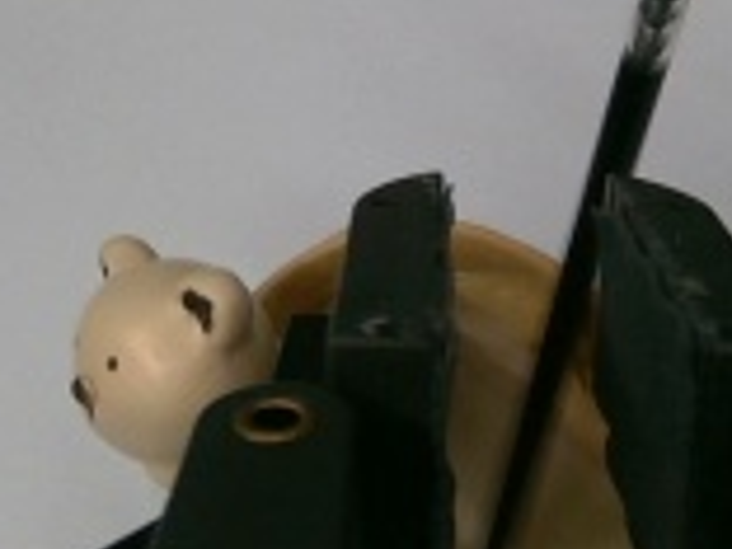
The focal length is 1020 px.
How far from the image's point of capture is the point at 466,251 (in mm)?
161

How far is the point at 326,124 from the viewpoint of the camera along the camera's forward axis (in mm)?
278

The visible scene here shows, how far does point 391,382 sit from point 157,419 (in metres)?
0.060

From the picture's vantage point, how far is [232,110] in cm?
28.9

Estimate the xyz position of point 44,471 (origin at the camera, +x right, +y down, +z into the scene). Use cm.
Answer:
(-7.2, 4.4, 24.0)

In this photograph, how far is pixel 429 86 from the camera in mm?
278

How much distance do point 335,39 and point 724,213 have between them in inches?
4.81

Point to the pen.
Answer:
[626, 119]

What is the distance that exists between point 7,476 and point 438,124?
13.6 centimetres

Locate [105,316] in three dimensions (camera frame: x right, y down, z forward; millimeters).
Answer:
(-33, 5, 133)

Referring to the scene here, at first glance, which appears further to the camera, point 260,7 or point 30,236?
point 260,7

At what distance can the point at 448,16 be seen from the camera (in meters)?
0.291

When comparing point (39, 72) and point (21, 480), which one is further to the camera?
point (39, 72)

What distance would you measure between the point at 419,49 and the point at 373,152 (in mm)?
38

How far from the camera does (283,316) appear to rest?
0.506ft

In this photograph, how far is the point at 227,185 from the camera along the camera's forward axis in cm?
27.4

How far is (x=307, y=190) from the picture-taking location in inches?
10.51

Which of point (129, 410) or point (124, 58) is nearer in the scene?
point (129, 410)
